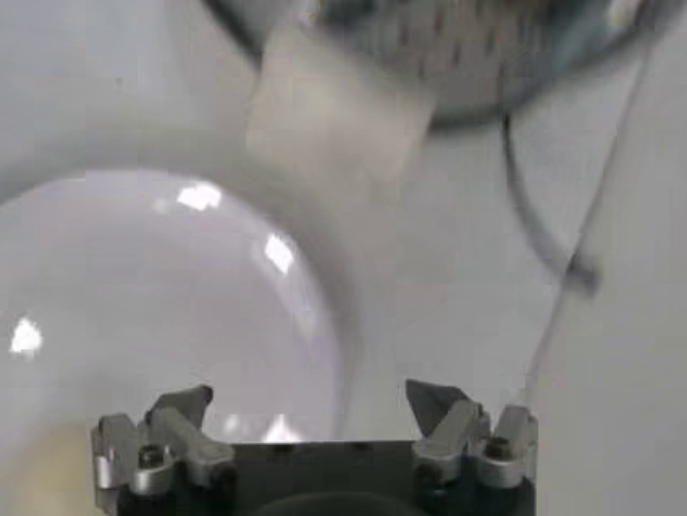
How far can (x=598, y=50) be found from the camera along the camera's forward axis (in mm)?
292

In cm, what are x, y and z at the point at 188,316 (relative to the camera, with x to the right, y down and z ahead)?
(-12.2, 4.6, 40.7)

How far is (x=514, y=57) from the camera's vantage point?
1.079 feet

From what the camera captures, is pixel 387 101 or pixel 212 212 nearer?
pixel 387 101

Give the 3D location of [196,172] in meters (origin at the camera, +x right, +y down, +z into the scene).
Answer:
(-0.117, -0.068, 0.417)

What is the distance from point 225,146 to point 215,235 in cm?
7.5

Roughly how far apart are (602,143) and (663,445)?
290 mm

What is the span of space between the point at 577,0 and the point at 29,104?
14.74 inches

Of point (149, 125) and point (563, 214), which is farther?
point (563, 214)

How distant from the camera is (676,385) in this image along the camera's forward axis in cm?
38.9

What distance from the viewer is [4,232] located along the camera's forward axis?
0.350 m

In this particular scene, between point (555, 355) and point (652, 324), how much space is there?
0.094 m

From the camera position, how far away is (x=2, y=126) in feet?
1.223

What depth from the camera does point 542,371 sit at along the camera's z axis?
19.90 inches

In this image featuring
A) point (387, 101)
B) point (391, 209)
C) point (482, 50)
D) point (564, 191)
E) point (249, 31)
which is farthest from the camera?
point (564, 191)

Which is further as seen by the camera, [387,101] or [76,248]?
[76,248]

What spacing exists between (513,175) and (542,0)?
190mm

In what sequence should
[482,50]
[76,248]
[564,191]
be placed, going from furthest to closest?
[564,191]
[76,248]
[482,50]

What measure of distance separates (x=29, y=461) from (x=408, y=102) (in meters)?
0.358

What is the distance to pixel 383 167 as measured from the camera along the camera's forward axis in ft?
0.863

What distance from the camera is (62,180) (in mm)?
359

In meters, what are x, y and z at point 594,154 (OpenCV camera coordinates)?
(0.239, -0.099, 0.536)

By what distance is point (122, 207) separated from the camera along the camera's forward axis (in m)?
0.379
